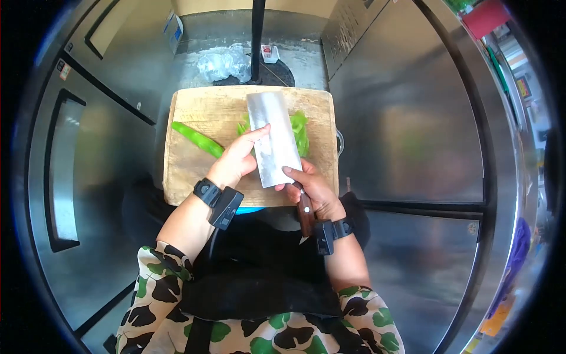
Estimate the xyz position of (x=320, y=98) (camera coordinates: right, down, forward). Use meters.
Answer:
(0.115, -0.222, 0.498)

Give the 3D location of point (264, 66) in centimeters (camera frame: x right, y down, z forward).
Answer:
(-9.3, -55.0, 80.7)

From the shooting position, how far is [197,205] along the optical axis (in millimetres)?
273

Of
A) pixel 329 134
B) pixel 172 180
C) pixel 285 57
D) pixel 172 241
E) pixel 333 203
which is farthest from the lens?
pixel 285 57

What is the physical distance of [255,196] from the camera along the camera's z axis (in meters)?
0.449

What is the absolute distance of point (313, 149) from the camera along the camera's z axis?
1.612ft

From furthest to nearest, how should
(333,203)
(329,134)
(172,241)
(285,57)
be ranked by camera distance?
(285,57) → (329,134) → (333,203) → (172,241)

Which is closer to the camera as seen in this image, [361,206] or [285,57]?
[361,206]

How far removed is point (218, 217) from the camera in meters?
0.266

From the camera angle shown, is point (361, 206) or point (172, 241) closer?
point (172, 241)

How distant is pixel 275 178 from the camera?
357 millimetres

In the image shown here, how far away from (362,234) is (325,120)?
1.080ft

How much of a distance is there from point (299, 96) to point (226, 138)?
0.787 ft

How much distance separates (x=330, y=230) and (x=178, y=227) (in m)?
0.262

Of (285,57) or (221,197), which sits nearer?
(221,197)

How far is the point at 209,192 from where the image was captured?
28.6 centimetres

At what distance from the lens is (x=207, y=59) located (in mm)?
717

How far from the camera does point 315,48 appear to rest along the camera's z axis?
91.0 cm

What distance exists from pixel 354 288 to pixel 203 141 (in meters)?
0.466

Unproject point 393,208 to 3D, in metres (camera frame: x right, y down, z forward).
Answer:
(0.292, 0.092, 0.402)

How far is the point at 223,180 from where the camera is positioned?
12.05 inches

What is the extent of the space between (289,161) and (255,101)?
14.7cm

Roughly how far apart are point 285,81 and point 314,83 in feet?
0.612
